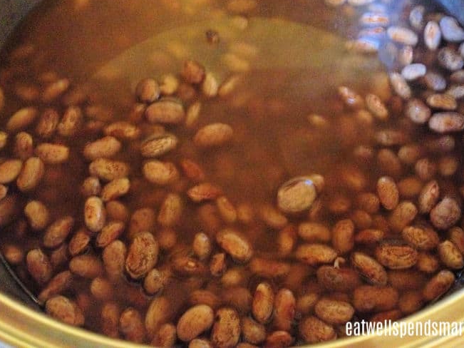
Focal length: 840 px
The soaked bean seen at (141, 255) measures 10 millimeters across.
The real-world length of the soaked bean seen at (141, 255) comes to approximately 16 millimeters.
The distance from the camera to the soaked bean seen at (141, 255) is 281 millimeters.
